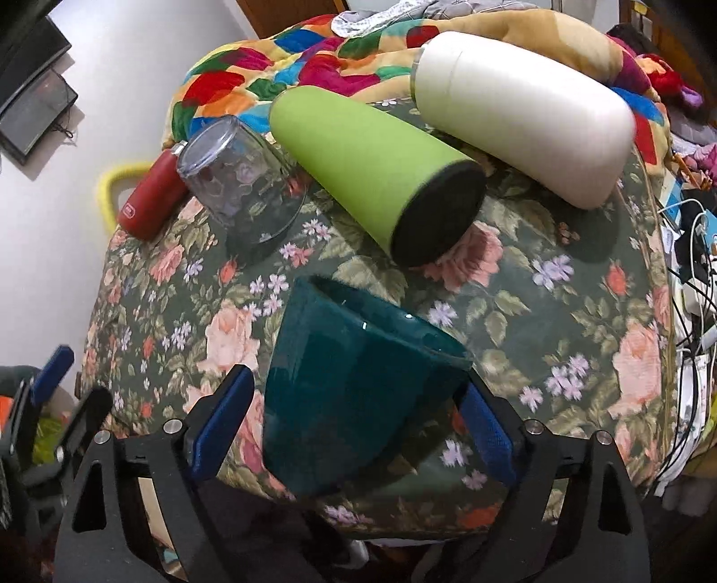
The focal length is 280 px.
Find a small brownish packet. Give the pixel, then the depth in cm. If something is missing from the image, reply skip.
skip
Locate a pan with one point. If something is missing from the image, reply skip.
skip
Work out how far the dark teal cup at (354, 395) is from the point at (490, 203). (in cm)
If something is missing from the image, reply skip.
14.4cm.
